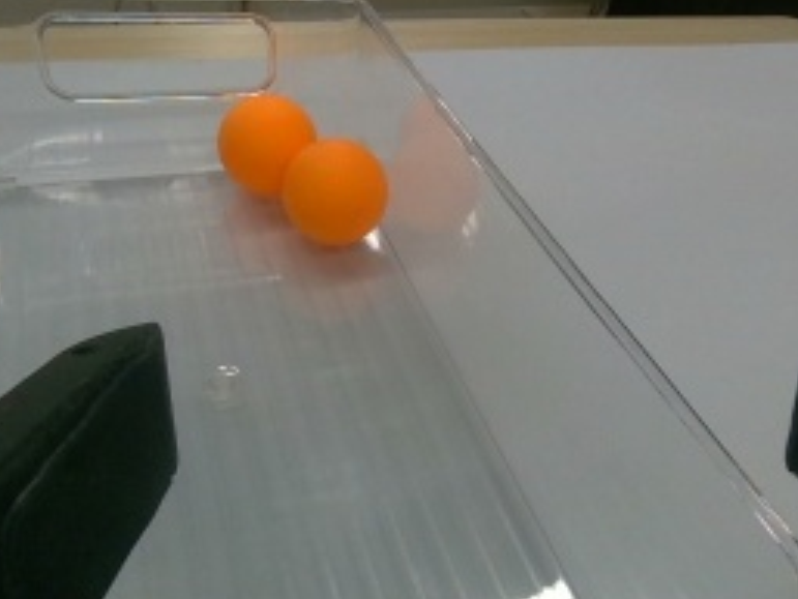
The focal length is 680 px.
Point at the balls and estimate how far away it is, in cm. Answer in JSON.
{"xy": [302, 169], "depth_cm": 24.7}
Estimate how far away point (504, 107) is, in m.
0.386
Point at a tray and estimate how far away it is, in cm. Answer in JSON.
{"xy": [625, 355], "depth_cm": 14.3}
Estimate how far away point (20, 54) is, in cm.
24.5
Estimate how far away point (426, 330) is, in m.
0.248
